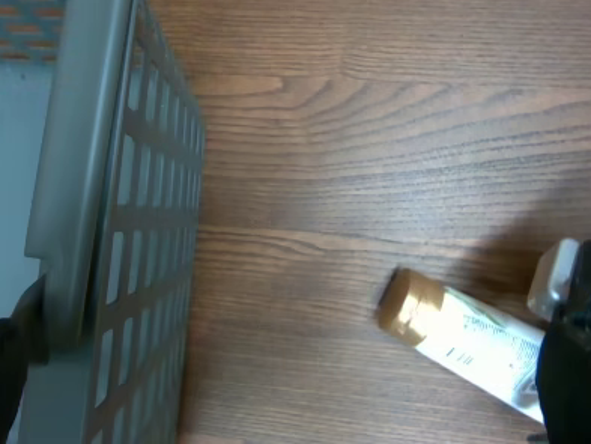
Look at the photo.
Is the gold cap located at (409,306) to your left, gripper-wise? No
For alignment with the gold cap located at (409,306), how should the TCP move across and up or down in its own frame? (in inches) Right 3.5 inches, down 5.8 inches
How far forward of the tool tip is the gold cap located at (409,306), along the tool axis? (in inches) 7.1 inches
